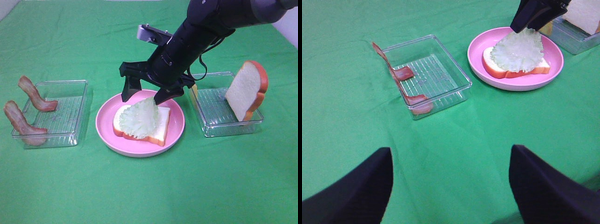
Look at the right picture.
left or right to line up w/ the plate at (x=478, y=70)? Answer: It's right for the plate at (x=478, y=70).
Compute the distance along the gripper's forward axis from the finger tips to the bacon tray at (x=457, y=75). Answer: That'd be 37 centimeters.
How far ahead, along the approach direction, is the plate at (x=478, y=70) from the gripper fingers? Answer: Looks like 41 centimeters.
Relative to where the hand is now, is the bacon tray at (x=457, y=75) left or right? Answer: My answer: right.
